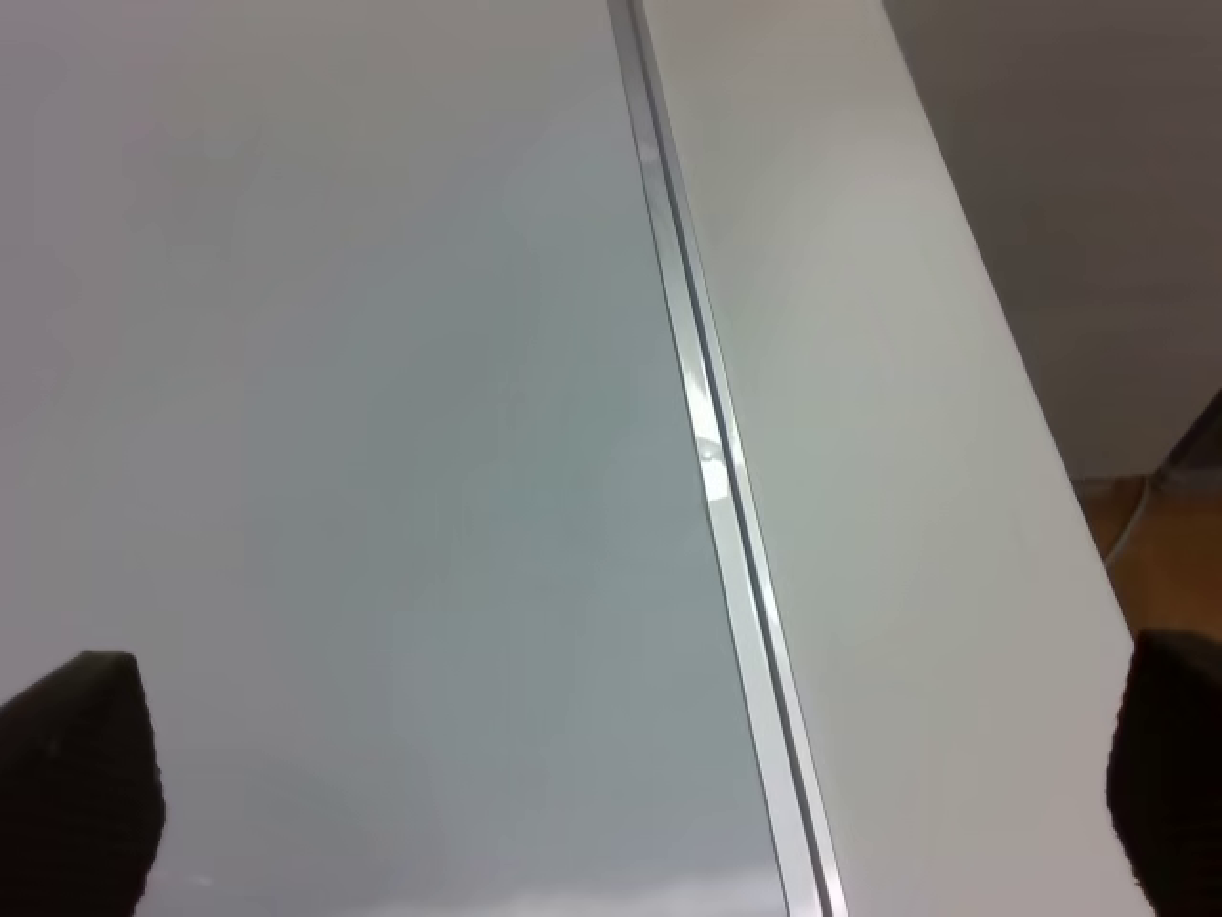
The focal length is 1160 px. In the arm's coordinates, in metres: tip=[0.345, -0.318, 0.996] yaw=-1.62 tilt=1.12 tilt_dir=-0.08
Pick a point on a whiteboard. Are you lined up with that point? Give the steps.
Whiteboard: pixel (306, 383)
Going straight down, the gripper lands: below the picture
Offset right in the picture ≈ -0.100 m
Offset up in the picture ≈ 0.269 m
Picture right, in the arm's axes = (cos(yaw), sin(yaw)) = (cos(-1.62), sin(-1.62)) = (-0.049, -0.999)
Picture up, in the arm's axes = (-sin(yaw), cos(yaw)) = (0.999, -0.049)
Move = offset right * picture right + offset up * picture up = -0.100 * (-0.049, -0.999) + 0.269 * (0.999, -0.049) = (0.274, 0.087) m
Target = tip + move = (0.345, -0.318) + (0.274, 0.087) = (0.619, -0.231) m
Distance to move = sqrt(0.274^2 + 0.087^2) = 0.287 m
Lined up (within 0.02 m)? 0.287 >= 0.02, so no
